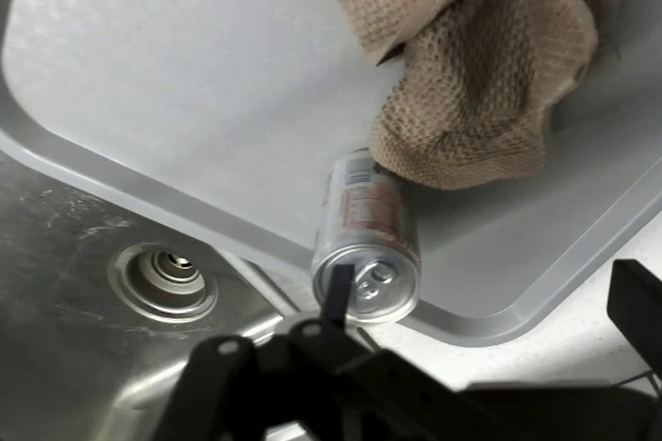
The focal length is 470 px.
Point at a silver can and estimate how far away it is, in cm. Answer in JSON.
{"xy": [370, 220], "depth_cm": 23.2}
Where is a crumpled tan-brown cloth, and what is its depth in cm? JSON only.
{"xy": [480, 97], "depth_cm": 24.8}
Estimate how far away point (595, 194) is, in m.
0.330
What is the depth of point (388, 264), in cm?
22.5
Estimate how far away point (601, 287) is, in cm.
38.2
